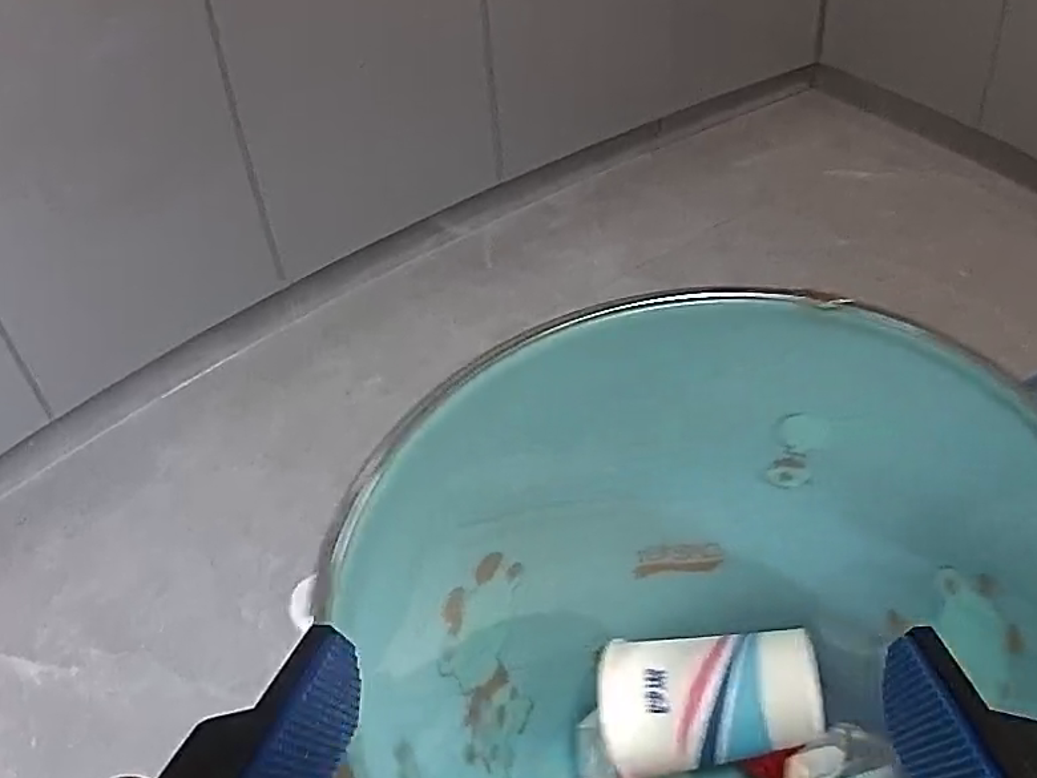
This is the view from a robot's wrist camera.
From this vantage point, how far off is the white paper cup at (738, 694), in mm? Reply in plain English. In this image, the depth of the white paper cup at (738, 694) is roughly 322 millimeters.
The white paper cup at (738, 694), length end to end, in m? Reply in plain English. The real-world length of the white paper cup at (738, 694) comes to approximately 0.09 meters.
